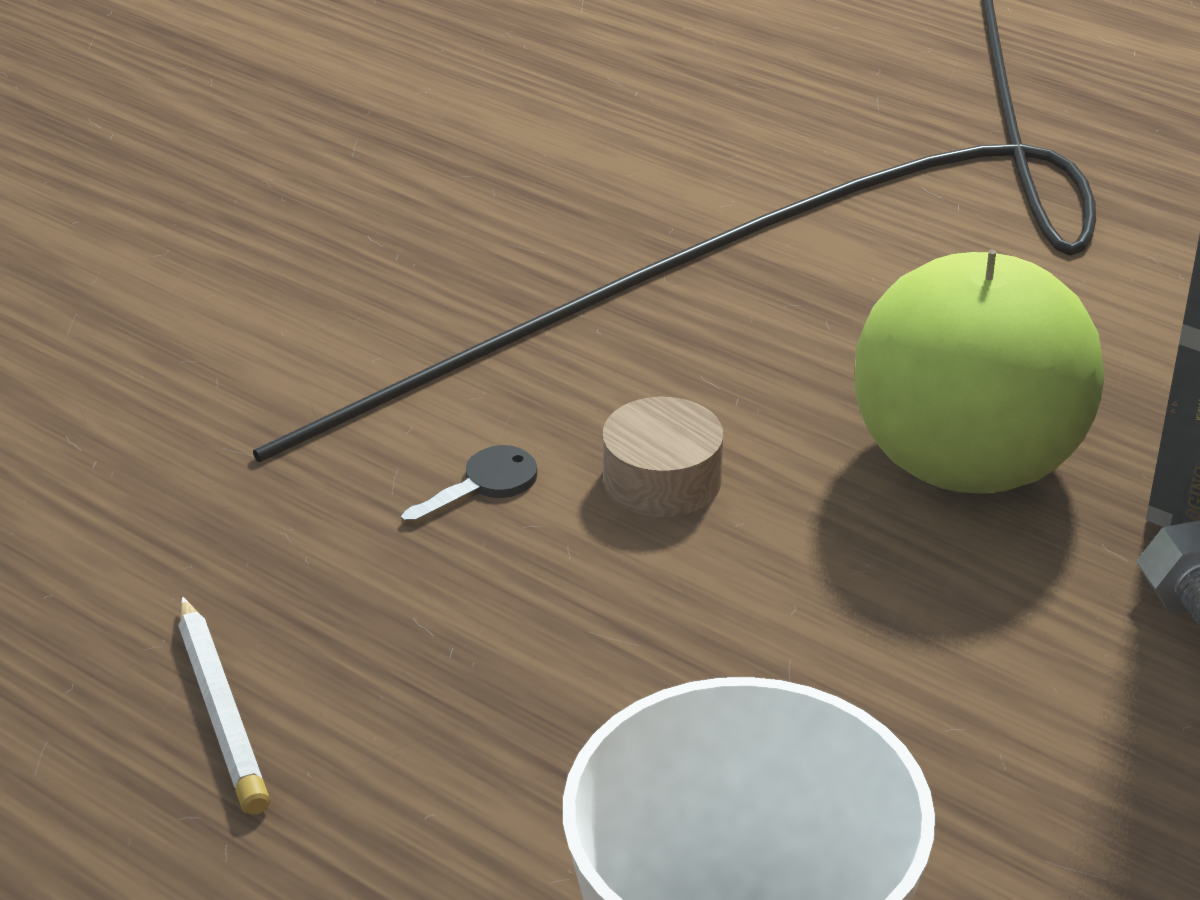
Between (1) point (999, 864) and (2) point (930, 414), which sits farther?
(2) point (930, 414)

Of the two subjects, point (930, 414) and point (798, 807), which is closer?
point (798, 807)

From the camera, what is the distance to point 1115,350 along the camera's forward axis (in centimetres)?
81.1

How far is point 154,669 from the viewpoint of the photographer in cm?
68.3

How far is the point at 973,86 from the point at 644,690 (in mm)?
405

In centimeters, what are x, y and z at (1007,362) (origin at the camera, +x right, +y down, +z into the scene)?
(12.9, -2.8, 69.6)

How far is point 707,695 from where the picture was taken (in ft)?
1.84

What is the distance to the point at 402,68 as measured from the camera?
98.6 centimetres

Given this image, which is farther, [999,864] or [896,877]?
[999,864]

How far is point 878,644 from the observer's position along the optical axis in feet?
2.26

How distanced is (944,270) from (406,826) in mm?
254

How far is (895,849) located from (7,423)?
0.39 meters

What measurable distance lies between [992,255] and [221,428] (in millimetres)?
276

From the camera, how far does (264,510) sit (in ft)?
2.44

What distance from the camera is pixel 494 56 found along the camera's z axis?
0.99 meters

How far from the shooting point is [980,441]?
27.70 inches

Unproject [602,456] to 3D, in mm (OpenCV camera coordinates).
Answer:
(1, 2, 765)
